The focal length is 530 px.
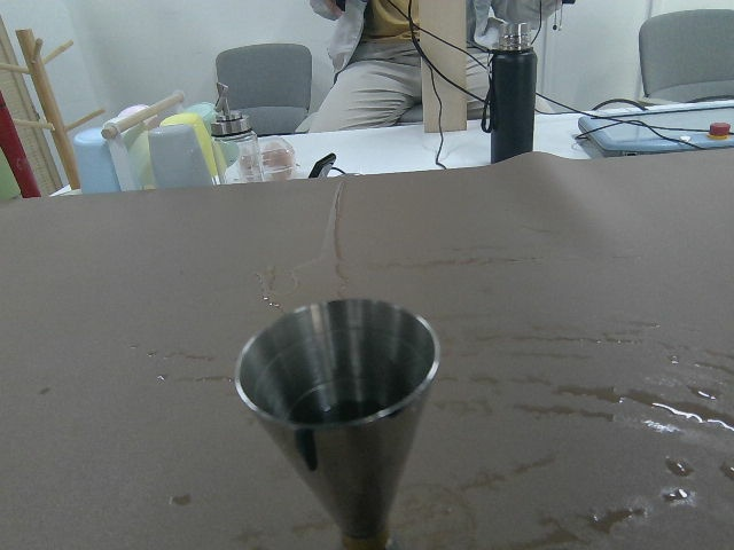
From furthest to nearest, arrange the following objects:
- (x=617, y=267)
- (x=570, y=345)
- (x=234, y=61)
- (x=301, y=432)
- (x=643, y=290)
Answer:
(x=234, y=61)
(x=617, y=267)
(x=643, y=290)
(x=570, y=345)
(x=301, y=432)

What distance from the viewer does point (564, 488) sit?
0.222 meters

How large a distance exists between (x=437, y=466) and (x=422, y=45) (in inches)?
40.24

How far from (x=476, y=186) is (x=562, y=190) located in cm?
8.4

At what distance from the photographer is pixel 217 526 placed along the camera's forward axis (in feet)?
0.725

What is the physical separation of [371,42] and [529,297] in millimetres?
1335

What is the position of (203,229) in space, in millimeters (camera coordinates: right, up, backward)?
(-158, 46, -513)

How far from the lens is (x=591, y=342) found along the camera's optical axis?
1.007ft

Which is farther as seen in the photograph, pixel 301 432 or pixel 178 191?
pixel 178 191

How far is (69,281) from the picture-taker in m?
0.440

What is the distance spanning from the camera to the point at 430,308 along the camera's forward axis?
353mm

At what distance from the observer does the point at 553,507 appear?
0.215m

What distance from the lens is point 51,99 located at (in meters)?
0.889

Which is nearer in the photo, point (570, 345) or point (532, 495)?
point (532, 495)

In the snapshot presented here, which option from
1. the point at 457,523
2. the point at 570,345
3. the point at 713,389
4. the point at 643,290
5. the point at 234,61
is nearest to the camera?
the point at 457,523

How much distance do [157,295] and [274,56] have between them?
1983 mm

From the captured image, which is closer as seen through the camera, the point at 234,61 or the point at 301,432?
the point at 301,432

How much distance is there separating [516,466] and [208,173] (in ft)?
1.921

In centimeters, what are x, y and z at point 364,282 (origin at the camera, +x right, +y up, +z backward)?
(-0.3, -0.3, -39.3)

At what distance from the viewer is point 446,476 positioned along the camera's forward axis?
9.18 inches

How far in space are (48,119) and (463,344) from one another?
2.943ft

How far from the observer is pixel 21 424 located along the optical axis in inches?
11.33

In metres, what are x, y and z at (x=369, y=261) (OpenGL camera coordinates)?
(0.002, 0.013, -0.422)
